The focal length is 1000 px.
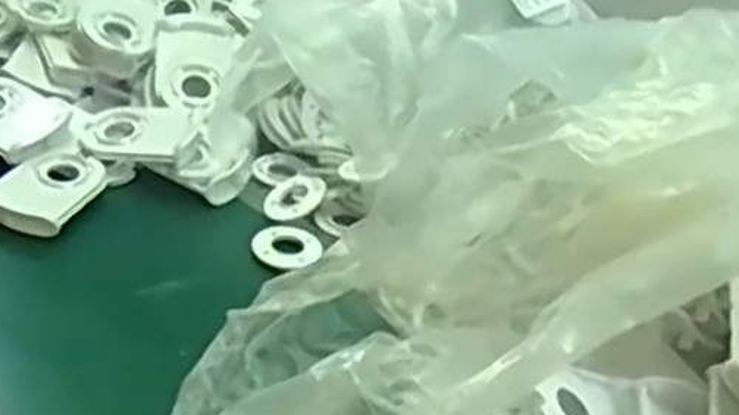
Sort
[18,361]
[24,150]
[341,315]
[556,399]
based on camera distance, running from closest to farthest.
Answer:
[556,399] → [18,361] → [341,315] → [24,150]

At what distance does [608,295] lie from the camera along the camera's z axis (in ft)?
1.52

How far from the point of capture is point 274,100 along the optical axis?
754 mm

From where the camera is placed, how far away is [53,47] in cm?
76.4

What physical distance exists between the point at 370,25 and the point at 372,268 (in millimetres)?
211

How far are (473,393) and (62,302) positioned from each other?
0.28 metres

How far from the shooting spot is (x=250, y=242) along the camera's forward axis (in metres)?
0.66

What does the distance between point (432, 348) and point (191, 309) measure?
7.29 inches

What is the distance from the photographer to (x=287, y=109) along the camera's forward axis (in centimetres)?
76.3

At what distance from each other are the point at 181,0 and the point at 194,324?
1.135 feet

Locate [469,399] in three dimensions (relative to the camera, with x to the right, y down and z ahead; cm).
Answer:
(4.2, 8.1, 42.5)

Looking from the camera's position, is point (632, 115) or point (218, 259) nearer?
point (632, 115)

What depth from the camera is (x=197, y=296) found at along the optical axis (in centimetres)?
60.6

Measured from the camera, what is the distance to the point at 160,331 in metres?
0.57

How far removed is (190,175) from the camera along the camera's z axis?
0.69 m

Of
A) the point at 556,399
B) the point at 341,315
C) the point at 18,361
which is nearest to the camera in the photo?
the point at 556,399

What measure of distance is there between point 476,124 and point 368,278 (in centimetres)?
12.5

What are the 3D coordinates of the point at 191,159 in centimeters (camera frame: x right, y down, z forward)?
(-12.4, -3.3, 69.2)

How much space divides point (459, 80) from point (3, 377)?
310mm

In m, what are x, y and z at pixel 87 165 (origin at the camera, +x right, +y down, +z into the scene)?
(-0.194, -0.029, 0.678)

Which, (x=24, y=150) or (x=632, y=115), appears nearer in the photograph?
(x=632, y=115)

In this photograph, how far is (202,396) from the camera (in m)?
0.52

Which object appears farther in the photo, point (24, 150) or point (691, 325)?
point (24, 150)
